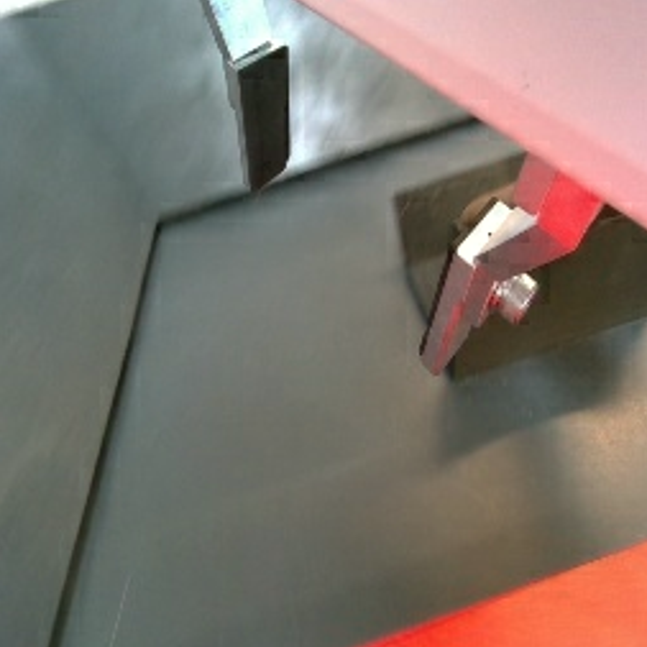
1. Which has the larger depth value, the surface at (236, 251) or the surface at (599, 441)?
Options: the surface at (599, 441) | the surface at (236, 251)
the surface at (236, 251)
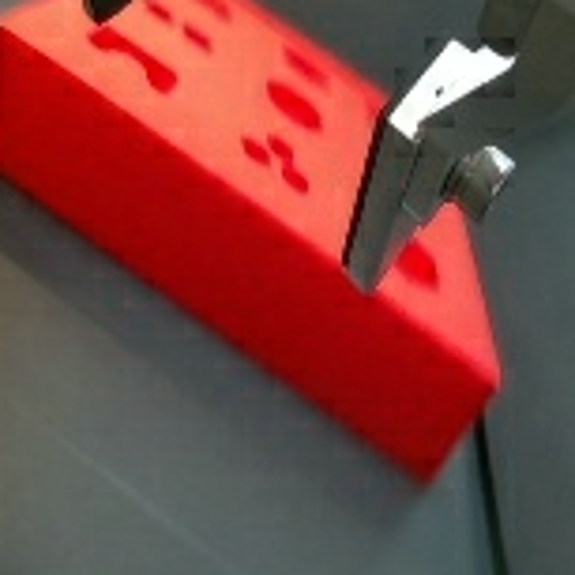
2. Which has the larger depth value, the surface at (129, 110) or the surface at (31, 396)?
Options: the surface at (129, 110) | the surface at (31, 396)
the surface at (129, 110)
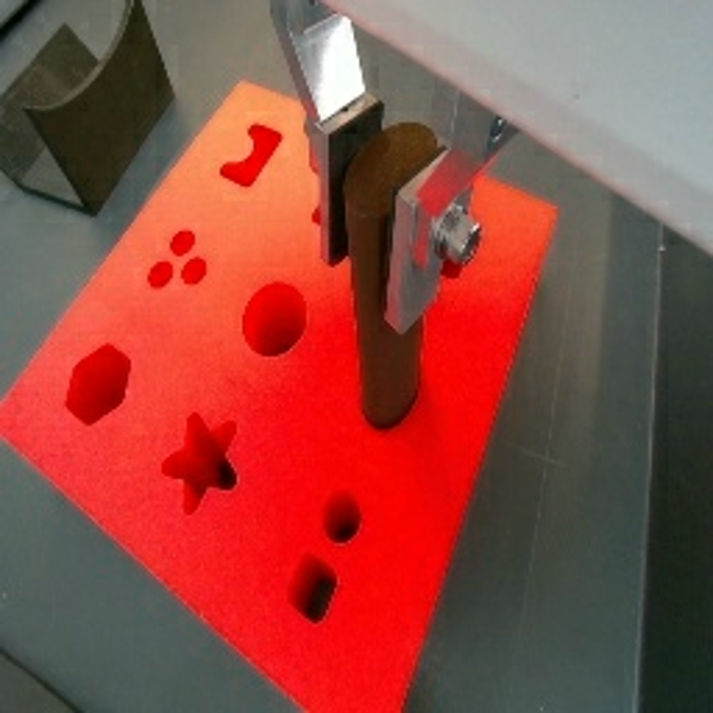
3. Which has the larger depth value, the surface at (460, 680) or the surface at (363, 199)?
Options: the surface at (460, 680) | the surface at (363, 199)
the surface at (460, 680)
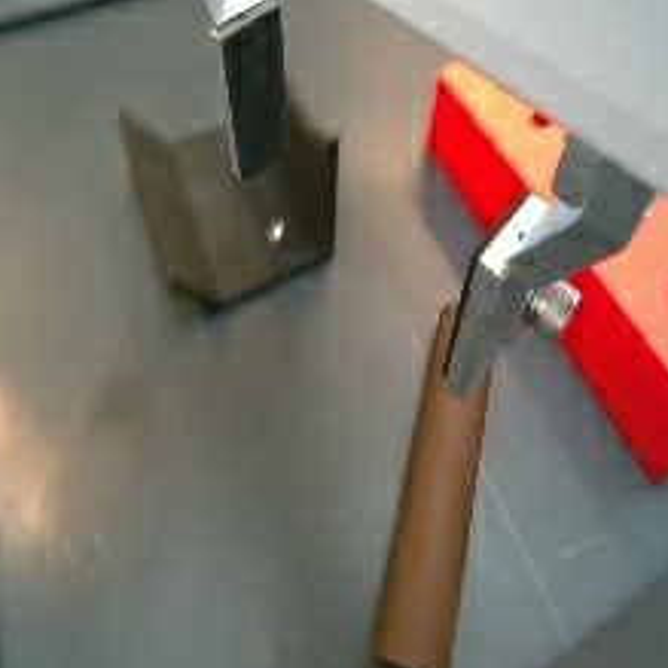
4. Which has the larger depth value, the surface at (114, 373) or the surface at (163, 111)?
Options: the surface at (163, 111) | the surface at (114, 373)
the surface at (163, 111)
